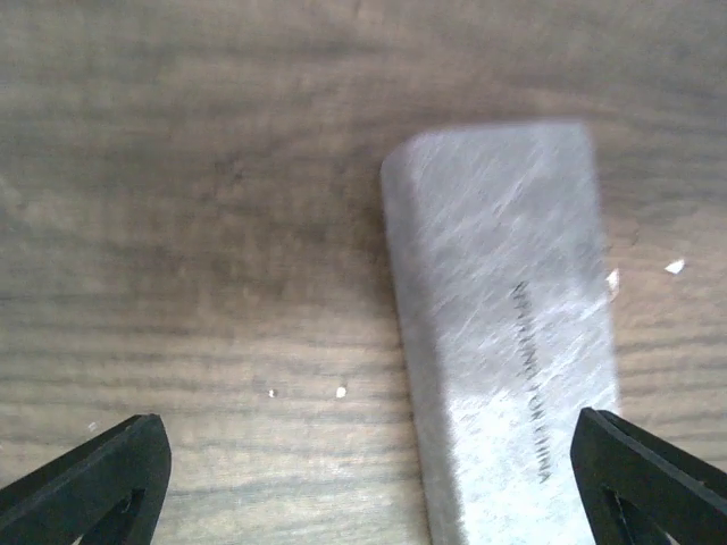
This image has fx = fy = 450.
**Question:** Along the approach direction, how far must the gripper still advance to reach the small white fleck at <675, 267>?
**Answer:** 0.114m.

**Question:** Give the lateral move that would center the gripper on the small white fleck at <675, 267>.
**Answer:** Right 0.141m.

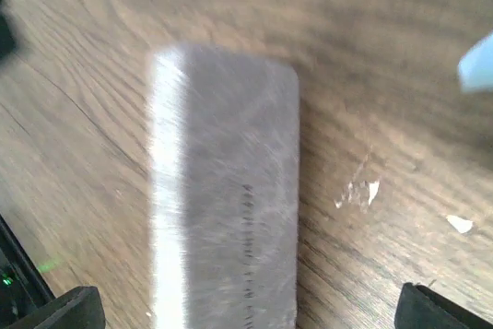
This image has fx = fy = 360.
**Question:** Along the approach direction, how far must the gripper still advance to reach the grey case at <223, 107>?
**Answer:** 0.053m.

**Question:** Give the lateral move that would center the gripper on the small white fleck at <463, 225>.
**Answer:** Right 0.086m.

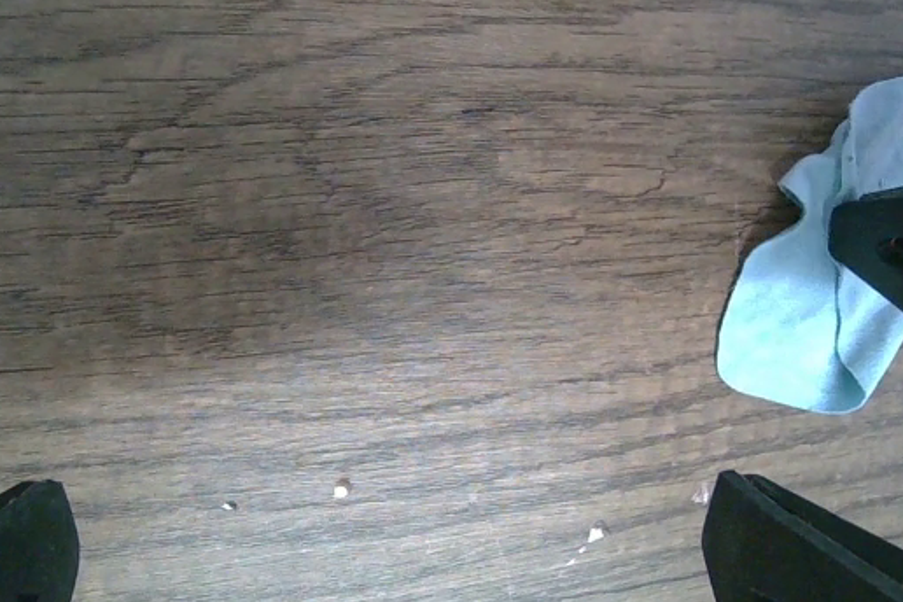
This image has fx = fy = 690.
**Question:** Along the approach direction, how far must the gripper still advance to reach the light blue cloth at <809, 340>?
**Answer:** 0.093m.

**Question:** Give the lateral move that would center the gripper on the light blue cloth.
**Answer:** Right 0.118m.

